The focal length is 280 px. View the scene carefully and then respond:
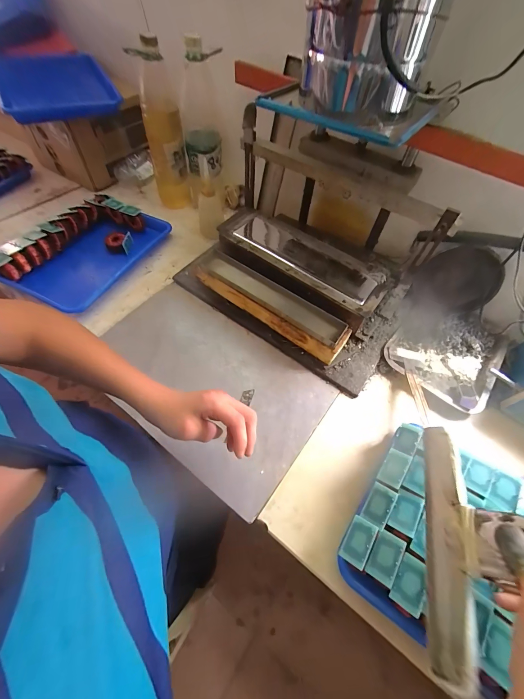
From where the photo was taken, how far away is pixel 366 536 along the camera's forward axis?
34.0 centimetres

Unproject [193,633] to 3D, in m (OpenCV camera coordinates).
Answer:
(-0.209, 0.864, 0.860)

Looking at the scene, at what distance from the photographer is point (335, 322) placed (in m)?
0.50

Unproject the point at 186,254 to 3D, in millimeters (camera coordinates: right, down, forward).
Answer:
(-189, -237, 707)

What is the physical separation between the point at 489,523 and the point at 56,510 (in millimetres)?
381

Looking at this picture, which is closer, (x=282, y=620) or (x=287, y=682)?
(x=287, y=682)

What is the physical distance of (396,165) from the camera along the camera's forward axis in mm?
484

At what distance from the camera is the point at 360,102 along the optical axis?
33.0 centimetres

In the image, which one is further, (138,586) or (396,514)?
(396,514)

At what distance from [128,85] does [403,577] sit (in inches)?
45.36

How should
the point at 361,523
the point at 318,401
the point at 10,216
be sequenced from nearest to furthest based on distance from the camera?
the point at 361,523 → the point at 318,401 → the point at 10,216

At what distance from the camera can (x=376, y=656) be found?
2.492 feet

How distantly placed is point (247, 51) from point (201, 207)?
33.2 centimetres

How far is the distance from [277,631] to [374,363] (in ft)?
3.08

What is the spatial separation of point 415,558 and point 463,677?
94mm

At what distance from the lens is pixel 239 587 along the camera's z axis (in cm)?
90.2

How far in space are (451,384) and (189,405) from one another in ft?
1.57

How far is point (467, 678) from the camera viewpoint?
0.783ft

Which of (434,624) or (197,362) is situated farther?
(197,362)

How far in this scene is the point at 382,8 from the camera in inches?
10.24

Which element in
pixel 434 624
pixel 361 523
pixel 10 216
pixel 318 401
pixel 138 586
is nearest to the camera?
pixel 138 586

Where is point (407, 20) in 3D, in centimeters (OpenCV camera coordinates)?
(13.9, -31.3, 26.9)

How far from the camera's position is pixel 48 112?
24.55 inches
